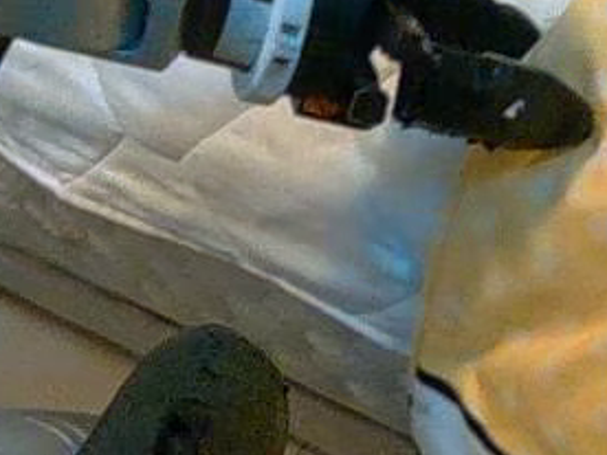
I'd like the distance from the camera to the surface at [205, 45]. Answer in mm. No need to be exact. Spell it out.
two hundred seventy millimetres
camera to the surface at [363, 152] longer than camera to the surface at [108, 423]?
yep
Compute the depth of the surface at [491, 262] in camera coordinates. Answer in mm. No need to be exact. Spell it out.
three hundred twenty-six millimetres
